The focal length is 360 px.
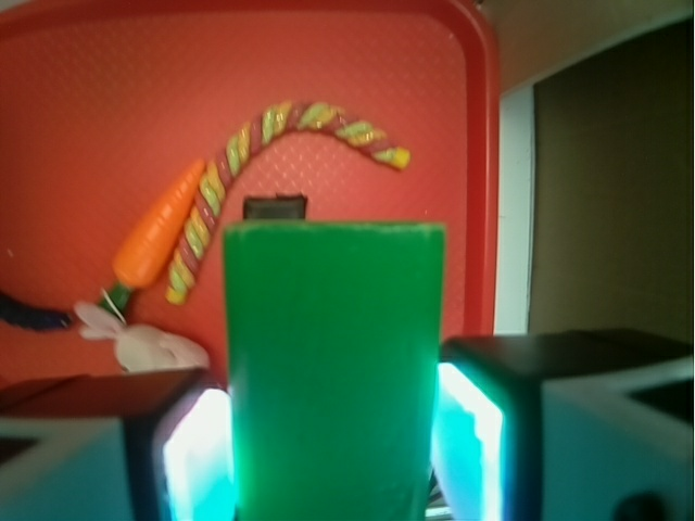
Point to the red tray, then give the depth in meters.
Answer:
(483, 163), 0.243 meters

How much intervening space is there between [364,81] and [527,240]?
172mm

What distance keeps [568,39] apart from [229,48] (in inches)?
7.87

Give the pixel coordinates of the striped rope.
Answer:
(297, 114)

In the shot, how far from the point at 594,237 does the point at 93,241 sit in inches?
13.16

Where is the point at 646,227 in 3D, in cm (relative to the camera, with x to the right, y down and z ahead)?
(18.0, -2.2, 18.9)

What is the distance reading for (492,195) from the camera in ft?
0.806

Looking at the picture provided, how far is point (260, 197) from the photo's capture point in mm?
242

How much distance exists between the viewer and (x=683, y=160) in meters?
0.162

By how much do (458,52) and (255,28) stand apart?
13.9 cm

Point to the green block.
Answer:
[335, 370]

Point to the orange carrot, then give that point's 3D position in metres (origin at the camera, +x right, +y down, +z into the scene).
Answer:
[158, 232], at (-0.108, -0.021, 0.222)

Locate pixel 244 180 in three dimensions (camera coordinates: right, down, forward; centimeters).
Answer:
(-5.7, -5.7, 23.9)

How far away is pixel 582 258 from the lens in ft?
0.774

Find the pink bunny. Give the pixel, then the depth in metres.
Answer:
(153, 345), 0.228 metres

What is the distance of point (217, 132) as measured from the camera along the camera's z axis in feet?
0.764

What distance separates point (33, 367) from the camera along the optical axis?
0.246m

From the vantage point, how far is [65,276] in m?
0.238

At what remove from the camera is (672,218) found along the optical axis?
6.81 inches

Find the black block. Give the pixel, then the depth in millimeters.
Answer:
(274, 207), 224 millimeters
